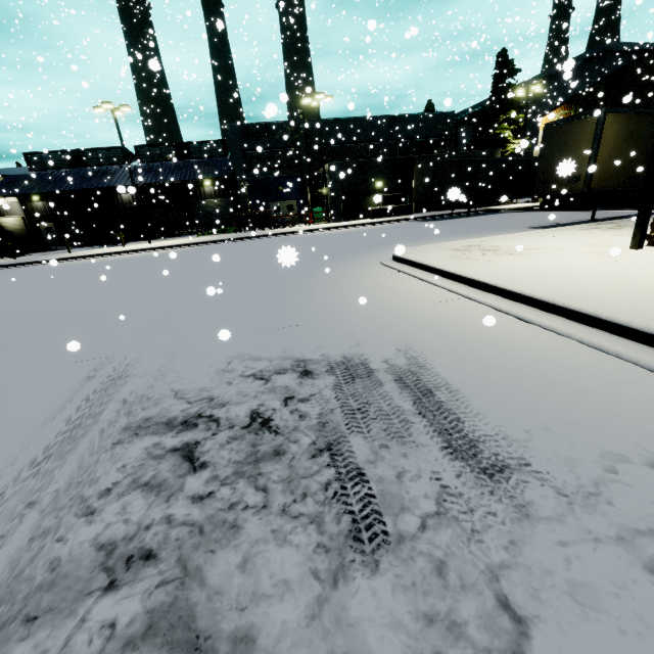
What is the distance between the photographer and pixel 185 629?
1.69m

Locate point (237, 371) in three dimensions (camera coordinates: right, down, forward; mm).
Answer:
(-1194, 594, 4367)

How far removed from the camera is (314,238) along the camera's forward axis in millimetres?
20766

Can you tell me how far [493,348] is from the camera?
14.0 feet

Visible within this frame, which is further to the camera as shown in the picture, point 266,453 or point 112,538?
point 266,453

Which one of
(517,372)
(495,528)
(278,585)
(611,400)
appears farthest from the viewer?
(517,372)

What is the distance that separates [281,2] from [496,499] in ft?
39.9

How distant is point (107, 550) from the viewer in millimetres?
2146

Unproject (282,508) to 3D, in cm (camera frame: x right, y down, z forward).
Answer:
(-31, 128, 231)

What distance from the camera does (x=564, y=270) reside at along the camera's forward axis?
21.8 feet

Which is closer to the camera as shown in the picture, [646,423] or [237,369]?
[646,423]

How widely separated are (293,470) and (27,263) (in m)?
28.5

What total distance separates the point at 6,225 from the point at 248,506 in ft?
157

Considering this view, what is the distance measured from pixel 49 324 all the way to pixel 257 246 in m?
13.0

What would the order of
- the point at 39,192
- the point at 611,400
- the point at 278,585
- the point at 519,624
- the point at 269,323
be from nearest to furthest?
the point at 519,624 < the point at 278,585 < the point at 611,400 < the point at 269,323 < the point at 39,192

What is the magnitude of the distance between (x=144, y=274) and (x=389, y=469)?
13.9 m

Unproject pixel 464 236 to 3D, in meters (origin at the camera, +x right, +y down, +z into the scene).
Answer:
(6.26, -4.12, 14.88)

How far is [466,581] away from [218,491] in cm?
175

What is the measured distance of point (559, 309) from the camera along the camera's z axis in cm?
485

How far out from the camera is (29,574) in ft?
6.68

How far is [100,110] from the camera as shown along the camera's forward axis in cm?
2405

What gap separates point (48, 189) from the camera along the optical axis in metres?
32.7
